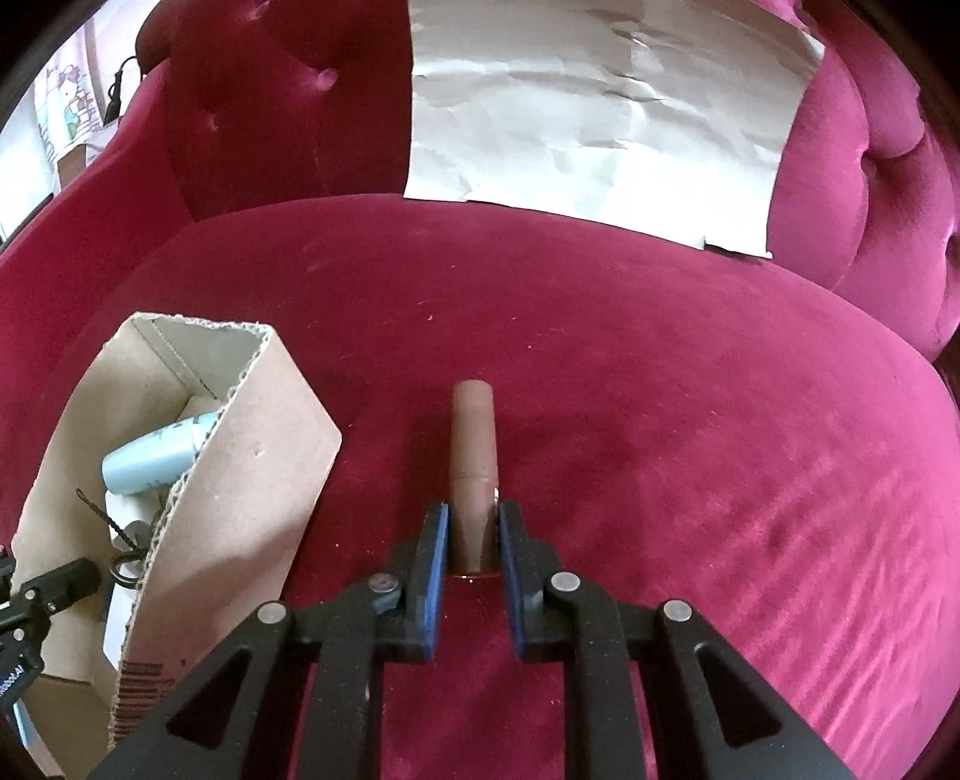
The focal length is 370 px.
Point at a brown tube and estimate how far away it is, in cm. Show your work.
Position in the image: (471, 426)
Endpoints: (450, 477), (497, 477)
Span in the image = 497 − 450 = 47 px
Physical span ≈ 1.6 cm
Depth = focal length × physical span ÷ span in the image = 370 × 1.6 ÷ 47 = 12.6 cm
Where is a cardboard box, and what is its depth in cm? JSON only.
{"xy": [228, 531], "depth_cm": 8.6}
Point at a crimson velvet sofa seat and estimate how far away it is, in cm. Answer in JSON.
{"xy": [728, 434], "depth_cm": 14.1}
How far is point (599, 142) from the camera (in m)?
0.211
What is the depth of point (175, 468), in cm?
11.3
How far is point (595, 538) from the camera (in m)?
0.126
